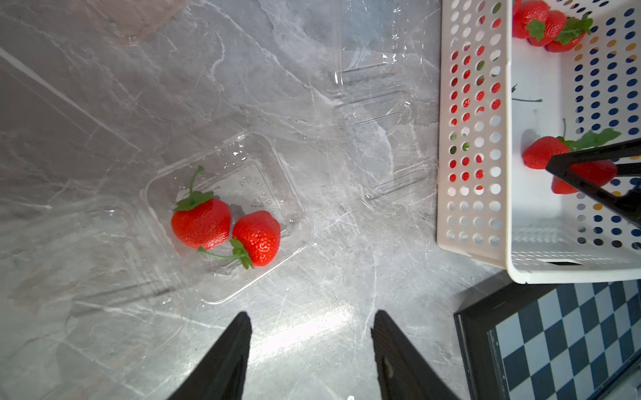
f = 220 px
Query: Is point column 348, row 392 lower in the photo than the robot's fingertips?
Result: yes
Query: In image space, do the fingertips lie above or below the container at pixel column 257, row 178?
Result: below
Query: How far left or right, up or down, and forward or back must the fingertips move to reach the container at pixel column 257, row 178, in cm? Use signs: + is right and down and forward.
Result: [-5.3, -0.8, 13.1]
